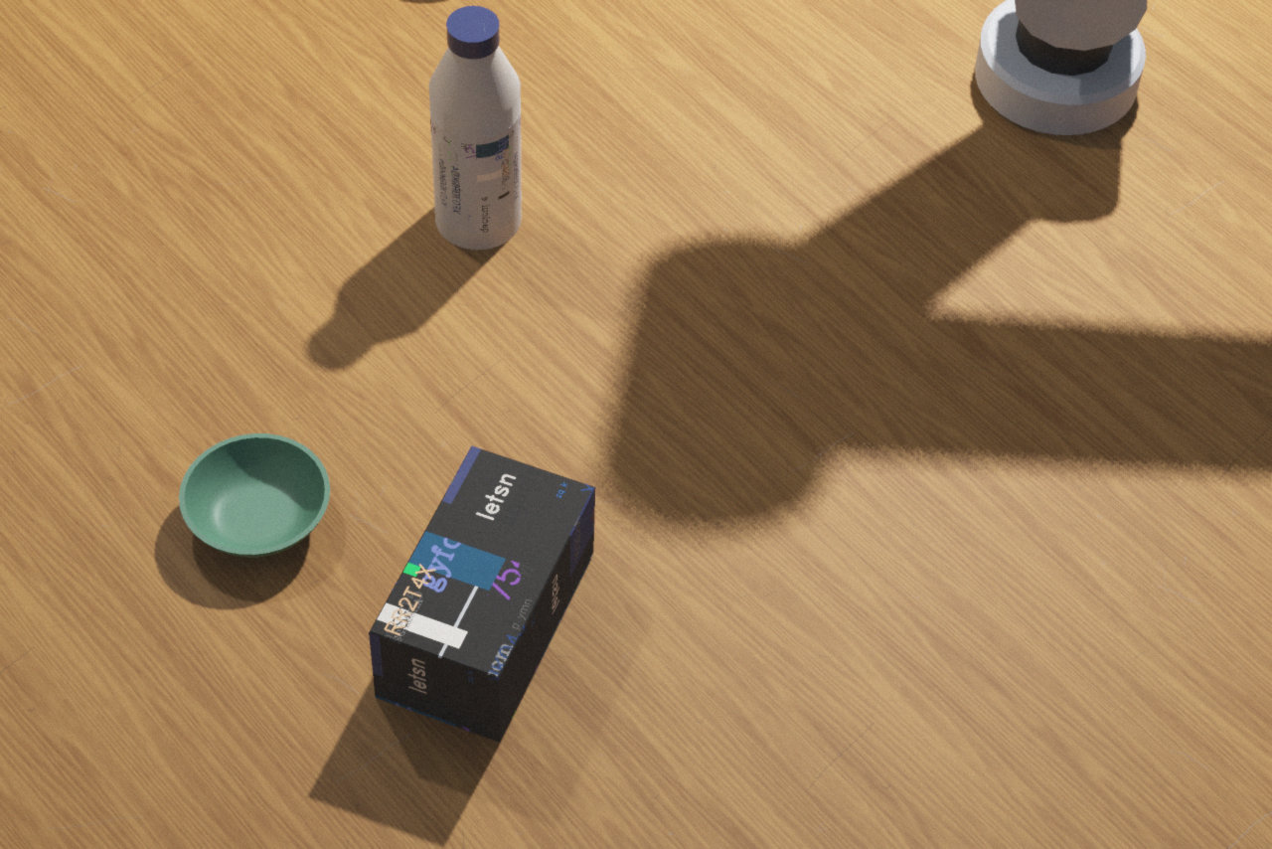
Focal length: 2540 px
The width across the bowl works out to 0.3ft.
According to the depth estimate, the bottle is 4.8ft from the camera.
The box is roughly 0.3ft across.
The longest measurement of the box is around 0.5ft.
